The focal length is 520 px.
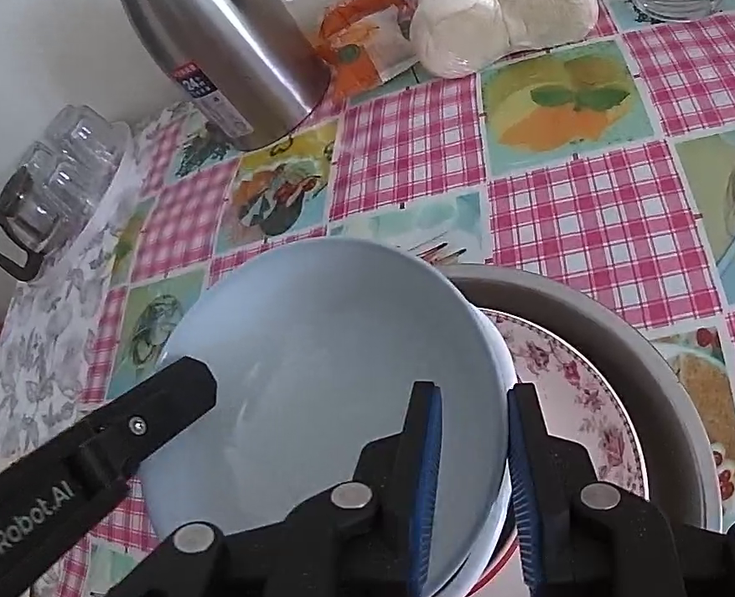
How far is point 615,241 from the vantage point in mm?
265

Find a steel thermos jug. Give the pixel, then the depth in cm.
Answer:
[210, 21], 37.5 cm

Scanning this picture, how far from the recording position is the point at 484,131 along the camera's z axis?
1.138 ft

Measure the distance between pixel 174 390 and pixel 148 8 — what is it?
1.201 ft

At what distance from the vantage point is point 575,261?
0.273 meters

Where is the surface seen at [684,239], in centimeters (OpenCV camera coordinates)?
(17.3, -3.1, 24.3)

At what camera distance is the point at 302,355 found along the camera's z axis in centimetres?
16.6

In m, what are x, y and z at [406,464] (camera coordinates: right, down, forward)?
(0.006, 0.030, 0.090)

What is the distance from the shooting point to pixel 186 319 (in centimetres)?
16.5

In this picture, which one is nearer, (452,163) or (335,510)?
(335,510)

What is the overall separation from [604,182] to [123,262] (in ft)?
1.558

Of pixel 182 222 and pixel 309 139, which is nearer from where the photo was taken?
pixel 309 139

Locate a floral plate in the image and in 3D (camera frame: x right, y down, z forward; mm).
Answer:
[570,408], at (85, 49, 206)

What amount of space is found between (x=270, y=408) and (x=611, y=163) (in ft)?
0.822

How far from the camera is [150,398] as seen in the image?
0.135 metres

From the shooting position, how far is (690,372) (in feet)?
0.708

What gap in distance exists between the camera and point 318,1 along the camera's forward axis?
1.776ft

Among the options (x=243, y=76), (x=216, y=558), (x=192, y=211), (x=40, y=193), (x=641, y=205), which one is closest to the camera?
(x=216, y=558)

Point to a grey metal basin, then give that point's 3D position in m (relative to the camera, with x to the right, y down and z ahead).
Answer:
(664, 393), at (0.112, 0.039, 0.172)

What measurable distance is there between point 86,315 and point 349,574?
550mm
